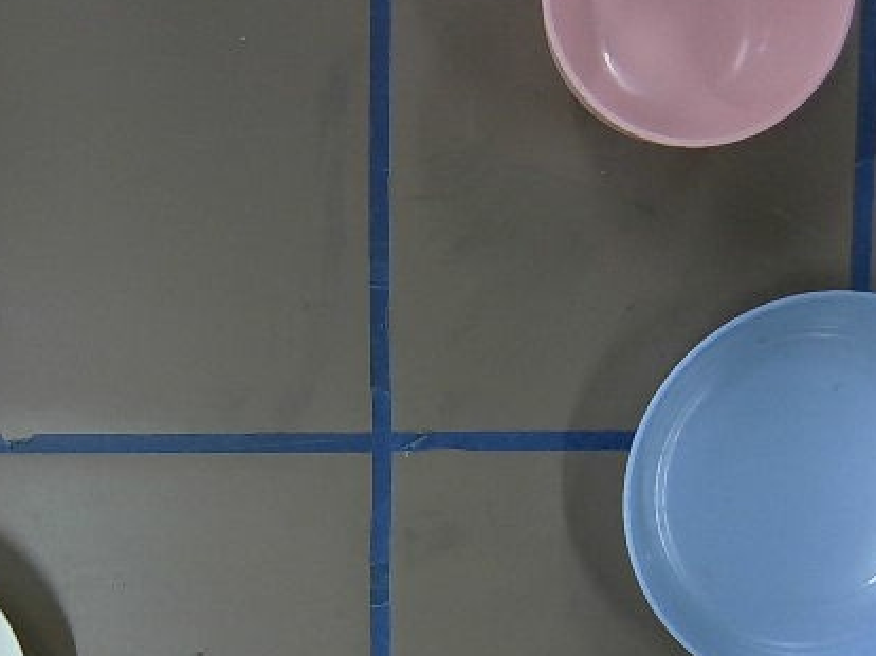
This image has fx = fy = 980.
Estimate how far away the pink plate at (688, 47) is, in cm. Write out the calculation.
True size ≈ 12.5 cm
Opposite edges: (553, 49), (841, 49)
Size in pixels = 841 − 553 = 288 px
Distance = focal length × true size / size in pixels = 980 × 12.5 / 288 = 42.5 cm
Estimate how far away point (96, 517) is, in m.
0.503
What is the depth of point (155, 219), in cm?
48.6
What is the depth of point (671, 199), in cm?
48.6
